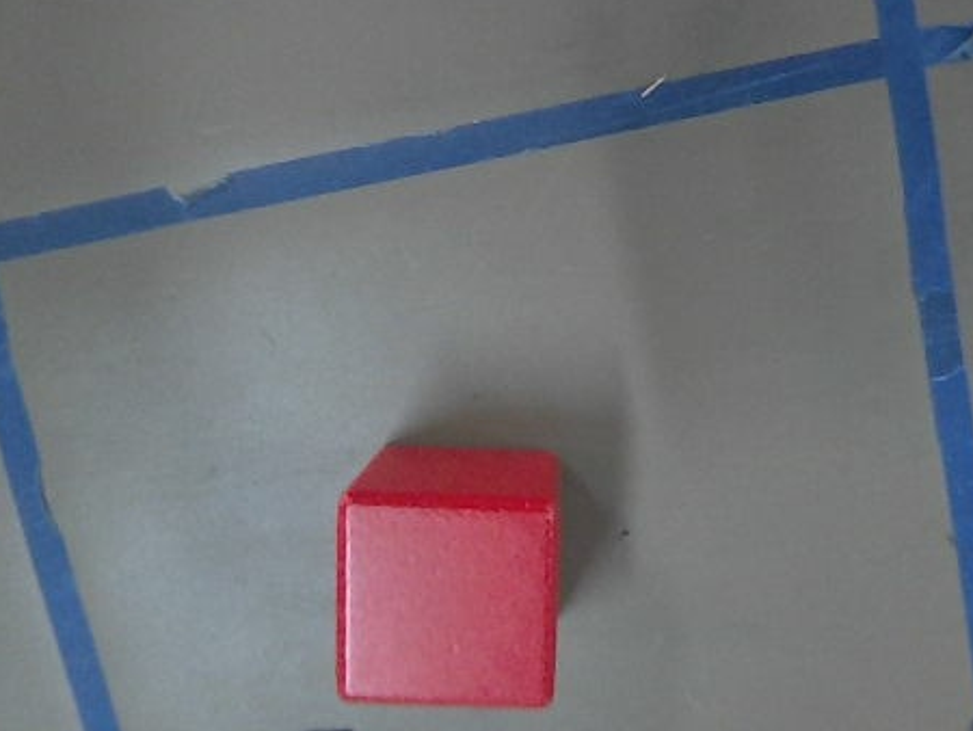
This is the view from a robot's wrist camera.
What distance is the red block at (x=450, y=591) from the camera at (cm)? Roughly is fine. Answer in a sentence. Relative to the camera, the red block at (x=450, y=591) sits at a depth of 23 cm.
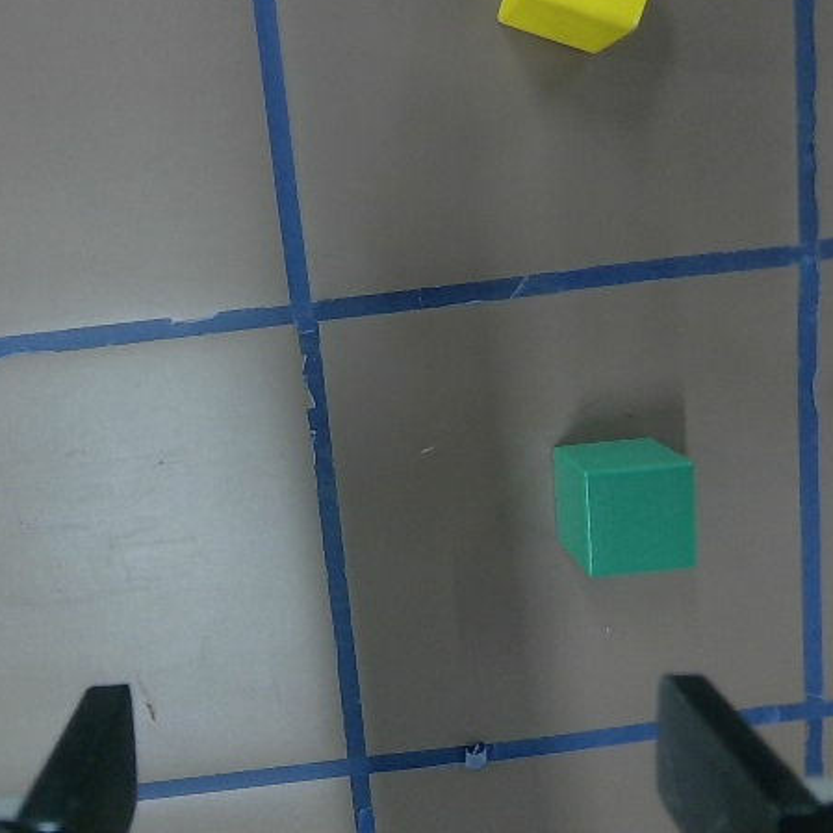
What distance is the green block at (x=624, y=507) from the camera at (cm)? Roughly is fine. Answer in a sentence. Relative to the camera, the green block at (x=624, y=507) sits at a depth of 38 cm.
